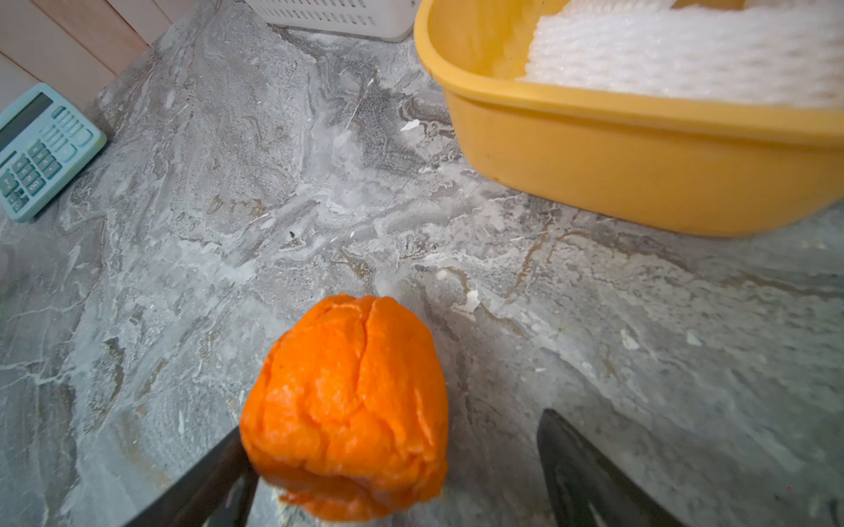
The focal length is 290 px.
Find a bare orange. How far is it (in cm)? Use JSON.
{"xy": [347, 406], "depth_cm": 7.2}
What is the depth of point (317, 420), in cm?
7.3
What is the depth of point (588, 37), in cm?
11.7
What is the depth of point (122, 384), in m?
0.181
